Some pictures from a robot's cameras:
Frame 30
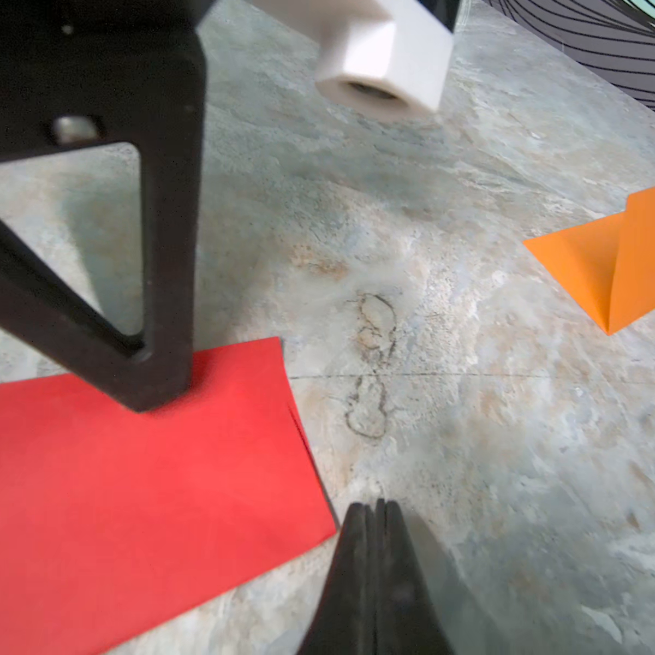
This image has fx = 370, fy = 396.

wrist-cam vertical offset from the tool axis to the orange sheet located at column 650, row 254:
3.8cm up
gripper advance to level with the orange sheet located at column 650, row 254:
10.5cm
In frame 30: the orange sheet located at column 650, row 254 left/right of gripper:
Right
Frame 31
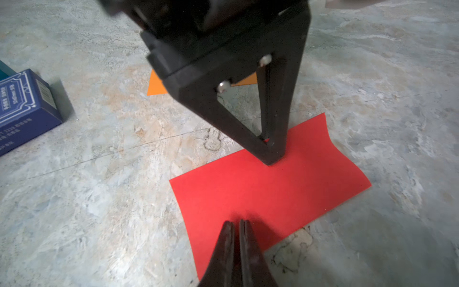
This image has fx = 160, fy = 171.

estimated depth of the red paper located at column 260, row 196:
10.7cm
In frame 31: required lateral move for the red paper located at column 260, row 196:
Right
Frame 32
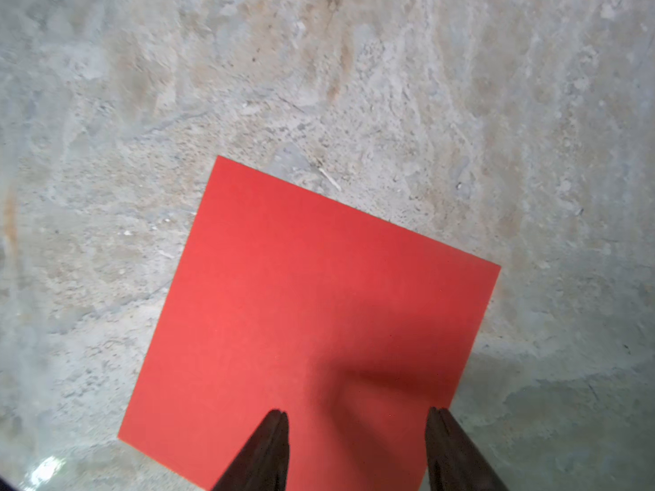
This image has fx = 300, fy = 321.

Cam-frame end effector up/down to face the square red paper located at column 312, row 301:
Up
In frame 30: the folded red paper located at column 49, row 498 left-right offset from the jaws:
7.7cm to the left
